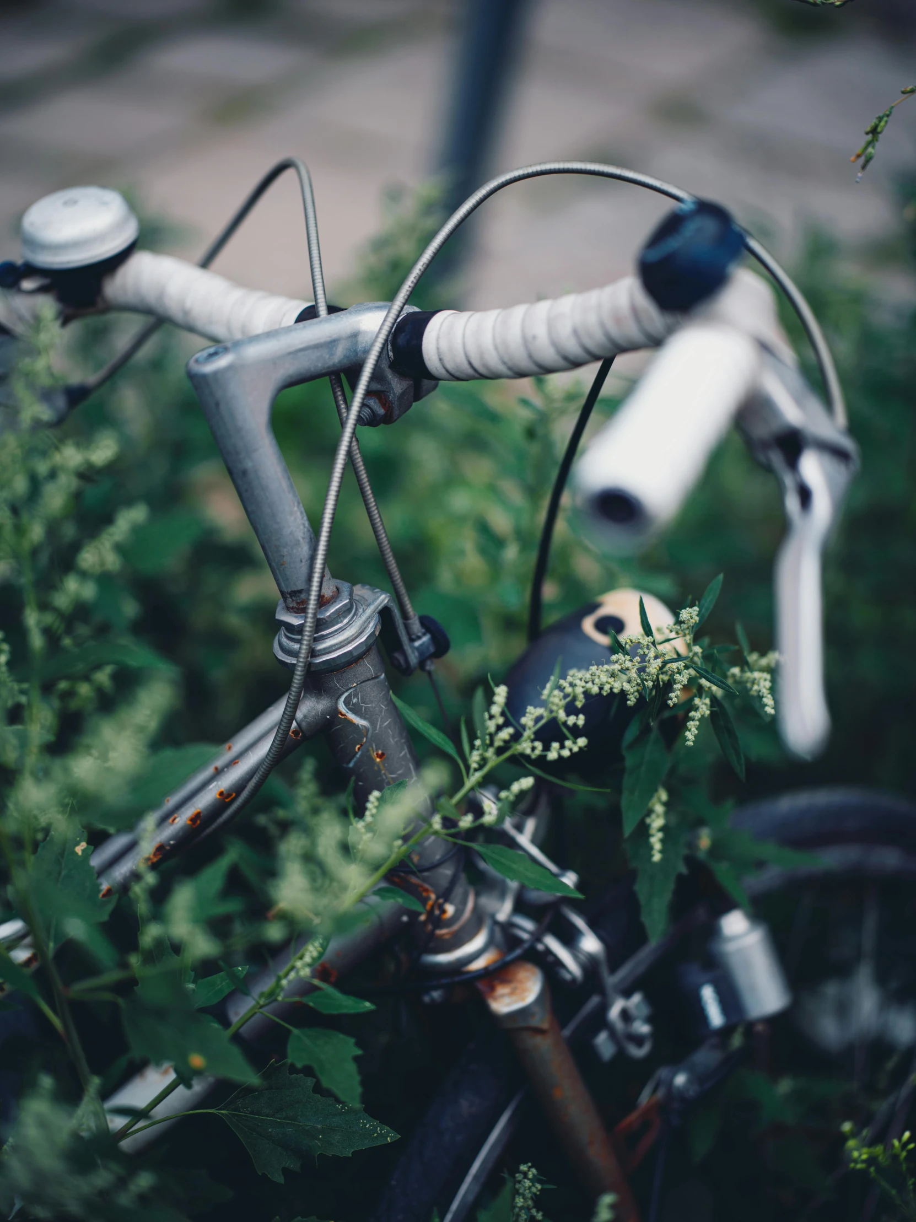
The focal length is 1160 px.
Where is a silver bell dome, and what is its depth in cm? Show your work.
Location: (77, 229)
Edge pixels: (22, 242), (133, 214)
Apparent size = √((133 − 22)² + (242 − 214)²) = 114 px
True size ≈ 4.6 cm
Distance = focal length × true size / apparent size = 1160 × 4.6 / 114 = 46.8 cm
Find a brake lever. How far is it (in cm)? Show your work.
Location: (807, 534)
Edge pixels: (789, 365), (807, 758)
Apparent size = √((807 − 789)² + (758 − 365)²) = 393 px
True size ≈ 13.2 cm
Distance = focal length × true size / apparent size = 1160 × 13.2 / 393 = 39.0 cm
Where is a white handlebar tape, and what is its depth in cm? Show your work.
Location: (545, 333)
Edge pixels: (423, 355), (679, 316)
Apparent size = √((679 − 423)² + (355 − 316)²) = 259 px
True size ≈ 8.6 cm
Distance = focal length × true size / apparent size = 1160 × 8.6 / 259 = 38.5 cm
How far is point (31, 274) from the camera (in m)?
0.480
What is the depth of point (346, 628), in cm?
42.8
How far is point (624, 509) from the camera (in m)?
0.333
